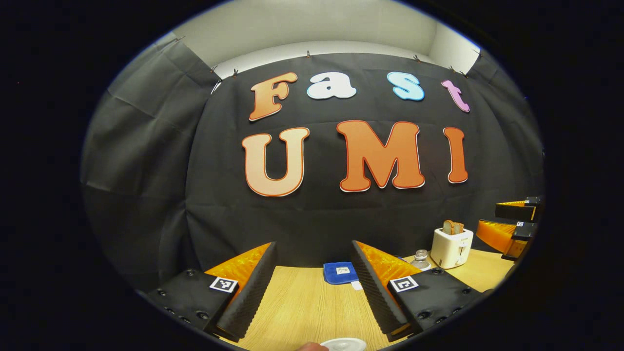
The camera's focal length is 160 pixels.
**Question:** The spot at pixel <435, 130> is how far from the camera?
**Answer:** The depth is 489 millimeters.

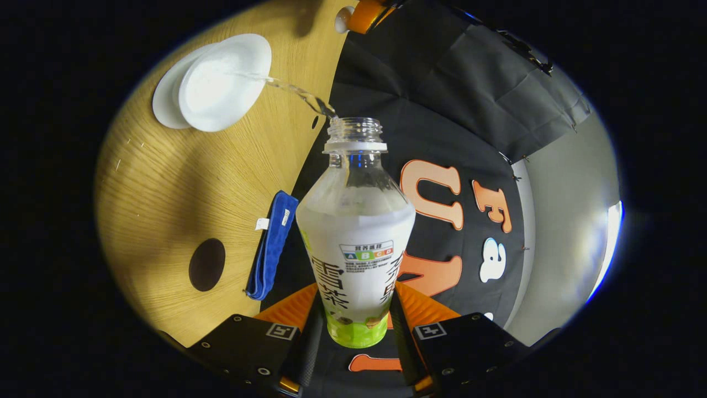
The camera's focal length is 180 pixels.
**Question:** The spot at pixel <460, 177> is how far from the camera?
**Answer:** The depth is 627 millimeters.

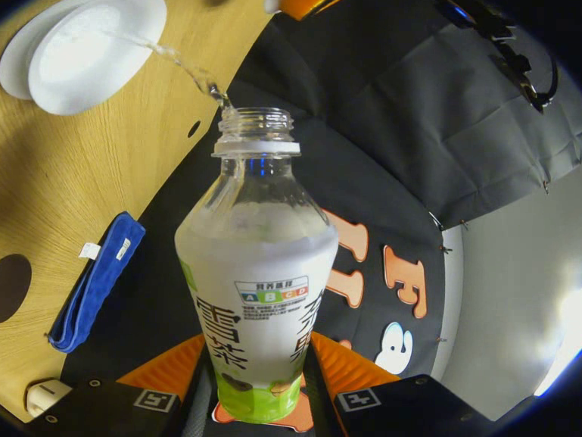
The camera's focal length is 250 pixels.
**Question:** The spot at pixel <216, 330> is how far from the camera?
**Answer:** The depth is 75 millimeters.

